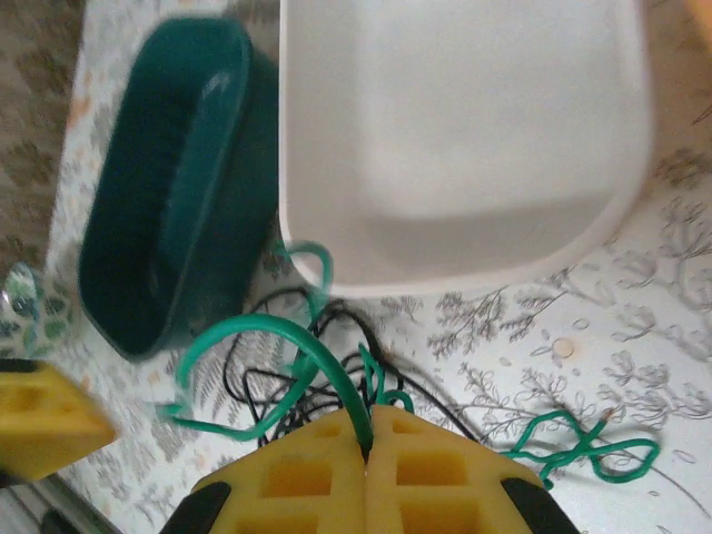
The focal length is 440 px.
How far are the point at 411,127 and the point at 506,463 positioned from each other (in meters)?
0.225

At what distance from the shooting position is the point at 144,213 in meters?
0.390

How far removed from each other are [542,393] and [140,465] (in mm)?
369

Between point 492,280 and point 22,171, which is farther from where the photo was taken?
point 22,171

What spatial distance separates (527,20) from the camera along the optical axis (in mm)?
223

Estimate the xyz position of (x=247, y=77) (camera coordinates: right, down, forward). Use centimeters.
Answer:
(-6.6, -11.1, 25.4)

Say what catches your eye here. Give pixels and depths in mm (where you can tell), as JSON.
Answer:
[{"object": "green cable", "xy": [279, 334]}, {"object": "white tray", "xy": [467, 221], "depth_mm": 233}]

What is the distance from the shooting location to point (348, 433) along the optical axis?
7.9cm

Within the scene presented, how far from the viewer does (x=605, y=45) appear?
0.198 meters

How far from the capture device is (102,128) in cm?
53.0

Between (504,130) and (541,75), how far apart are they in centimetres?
3.1

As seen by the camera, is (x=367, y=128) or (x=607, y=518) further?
(x=367, y=128)

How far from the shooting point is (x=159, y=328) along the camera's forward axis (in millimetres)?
354

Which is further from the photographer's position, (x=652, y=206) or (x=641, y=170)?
(x=652, y=206)

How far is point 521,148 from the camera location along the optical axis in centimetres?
21.9

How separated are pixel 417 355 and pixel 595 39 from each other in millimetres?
179

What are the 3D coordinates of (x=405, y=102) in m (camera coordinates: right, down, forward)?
(0.028, -0.100, 0.265)

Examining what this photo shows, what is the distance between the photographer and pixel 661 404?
0.573 ft
